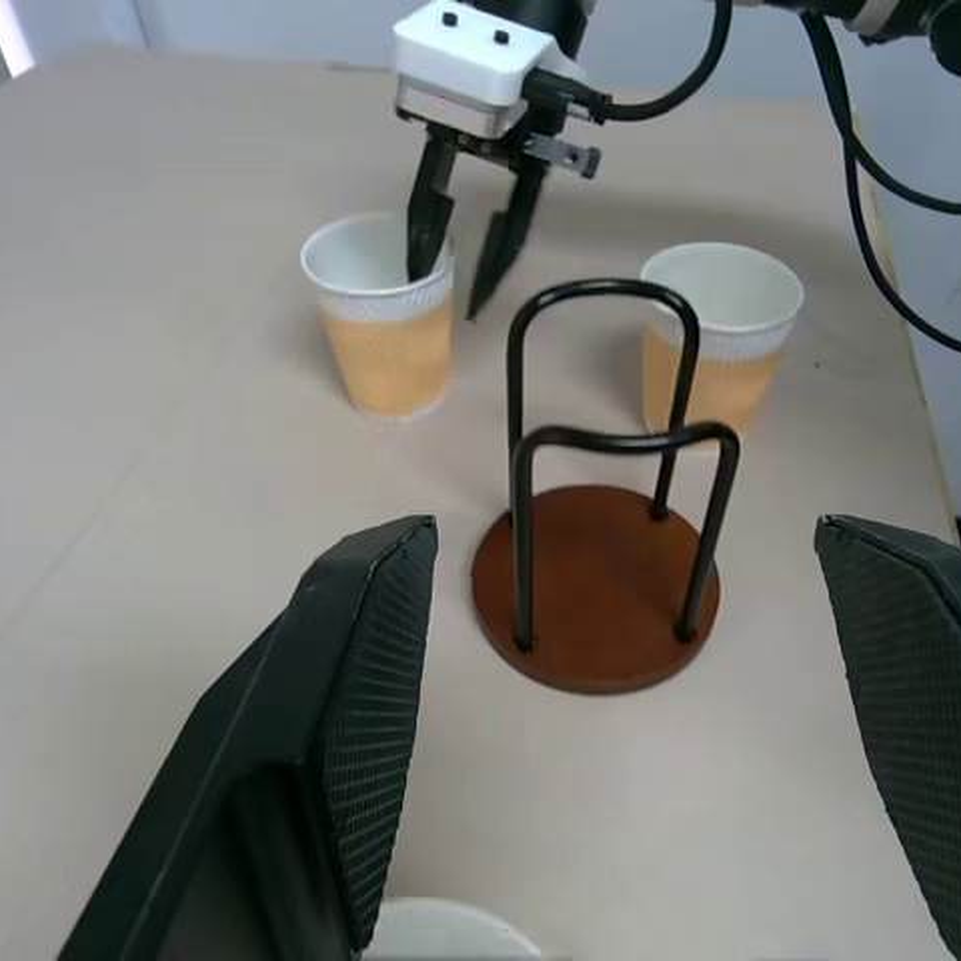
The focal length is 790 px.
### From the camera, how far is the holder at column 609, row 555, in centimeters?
It's 34.5 cm away.

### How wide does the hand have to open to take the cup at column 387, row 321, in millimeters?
62 mm or so.

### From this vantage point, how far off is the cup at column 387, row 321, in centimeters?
36.1 cm.

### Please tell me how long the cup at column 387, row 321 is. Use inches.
About 4.0 in.

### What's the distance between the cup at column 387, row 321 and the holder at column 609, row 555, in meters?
Looks like 0.146 m.

